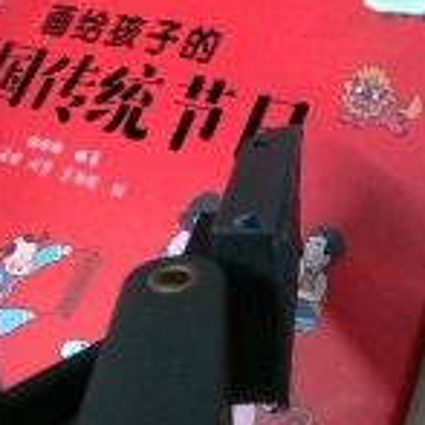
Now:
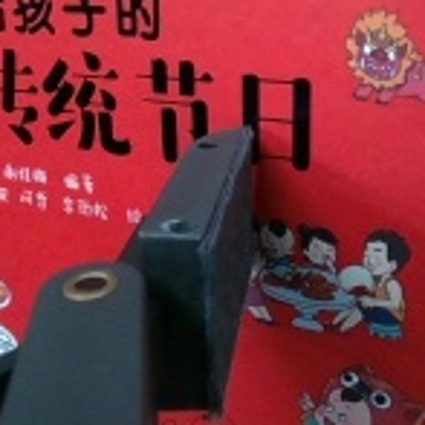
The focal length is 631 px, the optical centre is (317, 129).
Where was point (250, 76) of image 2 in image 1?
moved
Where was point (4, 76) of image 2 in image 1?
moved
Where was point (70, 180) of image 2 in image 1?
moved
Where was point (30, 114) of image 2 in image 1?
moved
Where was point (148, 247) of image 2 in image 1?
on the gripper
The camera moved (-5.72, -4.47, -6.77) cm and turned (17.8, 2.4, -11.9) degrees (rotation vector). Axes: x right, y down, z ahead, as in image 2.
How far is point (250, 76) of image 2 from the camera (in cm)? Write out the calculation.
Same point in image 1: it moved, so can't triangulate
Depth ≈ 9.7 cm
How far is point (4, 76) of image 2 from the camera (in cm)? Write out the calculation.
Same point in image 1: it moved, so can't triangulate
Depth ≈ 11.8 cm
